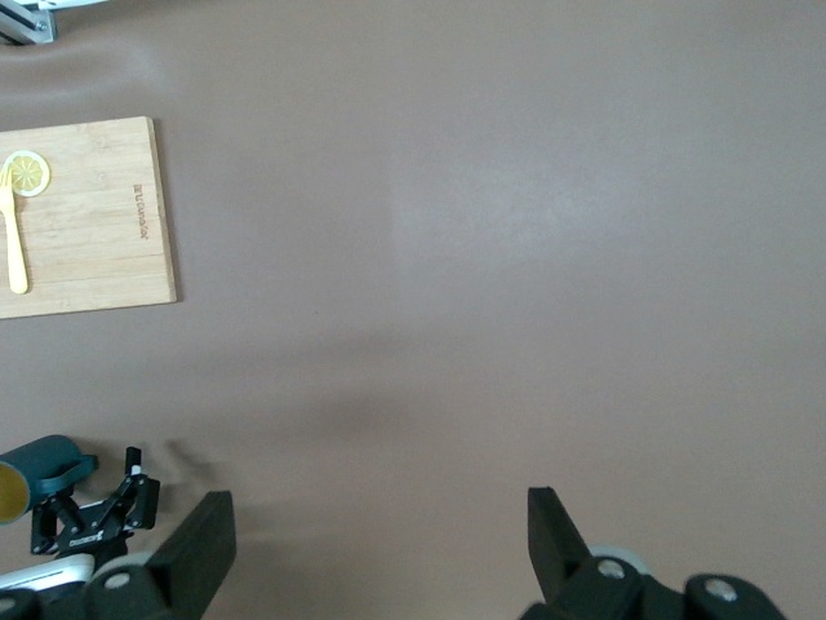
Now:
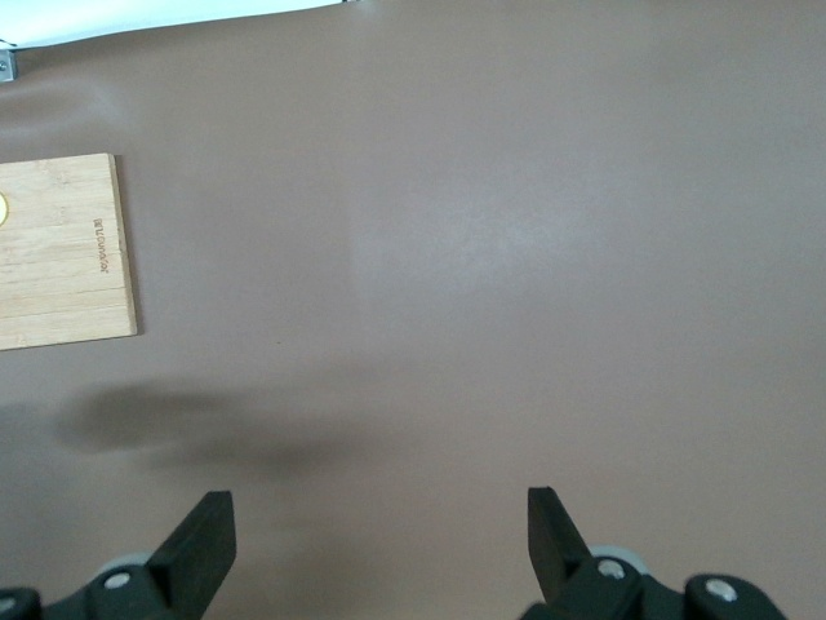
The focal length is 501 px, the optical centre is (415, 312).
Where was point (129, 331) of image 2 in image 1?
[169, 298]
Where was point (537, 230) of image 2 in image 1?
[588, 200]
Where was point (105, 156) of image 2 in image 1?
[143, 120]
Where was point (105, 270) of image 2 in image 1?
[144, 236]
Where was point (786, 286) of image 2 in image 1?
out of view
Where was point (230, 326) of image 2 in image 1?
[268, 295]
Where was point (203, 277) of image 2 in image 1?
[241, 244]
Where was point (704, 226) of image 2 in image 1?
[772, 197]
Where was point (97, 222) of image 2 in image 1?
[137, 188]
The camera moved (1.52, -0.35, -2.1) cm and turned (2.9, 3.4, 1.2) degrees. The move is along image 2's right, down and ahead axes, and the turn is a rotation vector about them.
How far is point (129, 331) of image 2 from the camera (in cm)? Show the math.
Same point in image 1: (169, 298)
Lens distortion: small
Corrected for the turn = (169, 298) rotated by (-2.9, -3.4, -1.2) degrees = (131, 329)
Shift in x = 131 - 129 = 2 px, too small to triangulate
Depth by eye ≈ 65.0 cm
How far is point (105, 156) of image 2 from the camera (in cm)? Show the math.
Same point in image 1: (143, 120)
Lens distortion: small
Corrected for the turn = (143, 120) rotated by (-2.9, -3.4, -1.2) degrees = (105, 149)
Shift in y = 149 - 156 = -7 px, too small to triangulate
Depth by eye ≈ 63.7 cm
